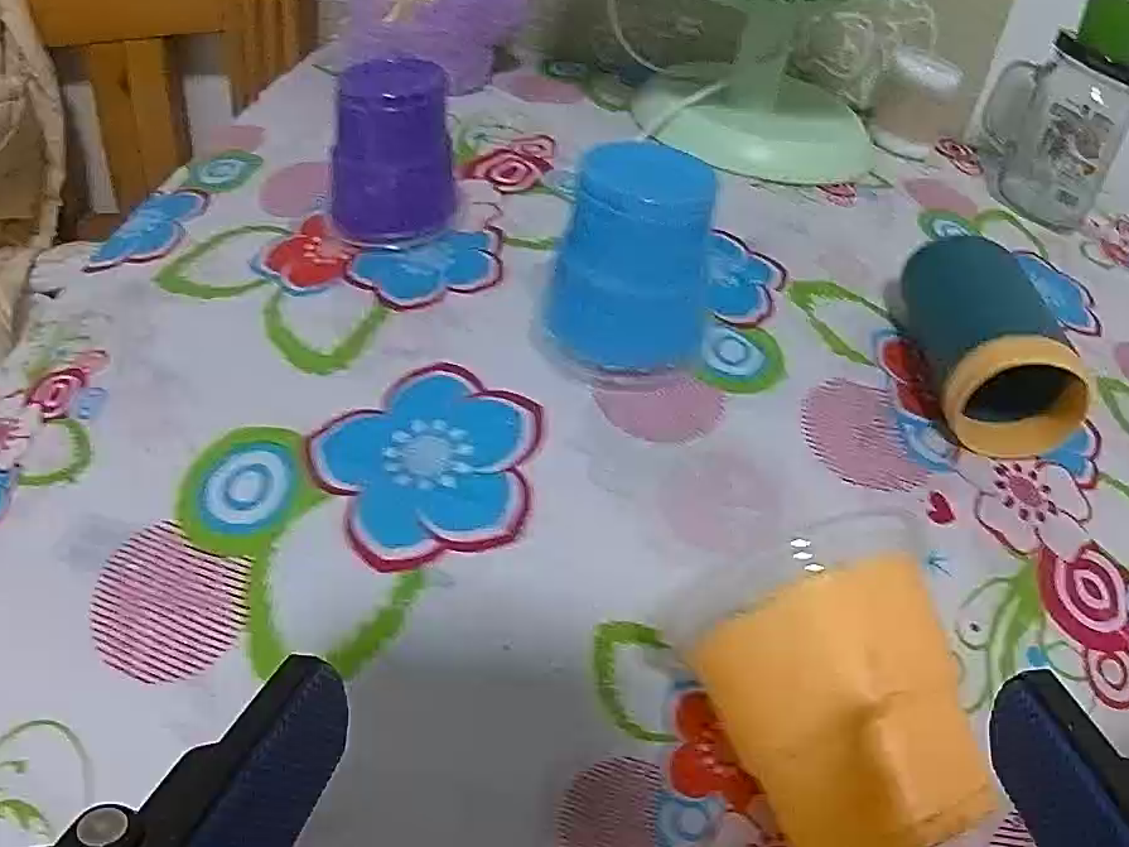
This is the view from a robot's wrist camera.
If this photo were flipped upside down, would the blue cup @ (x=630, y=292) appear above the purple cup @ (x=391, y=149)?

yes

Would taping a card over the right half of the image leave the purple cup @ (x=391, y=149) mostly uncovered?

yes

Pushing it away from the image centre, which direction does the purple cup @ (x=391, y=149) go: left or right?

left

